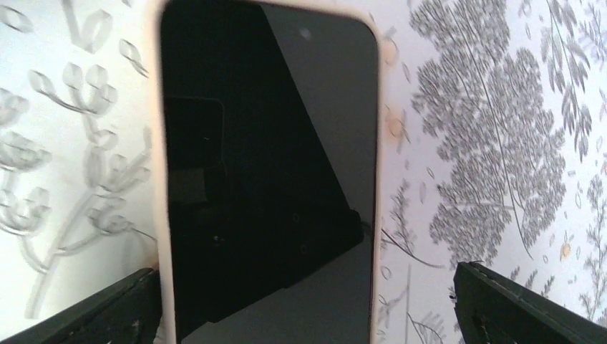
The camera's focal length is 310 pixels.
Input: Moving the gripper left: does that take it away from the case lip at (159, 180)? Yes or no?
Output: No.
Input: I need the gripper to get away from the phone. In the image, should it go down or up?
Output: Down.
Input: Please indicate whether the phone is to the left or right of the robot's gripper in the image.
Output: Left.
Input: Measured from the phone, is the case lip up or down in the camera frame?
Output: Down.
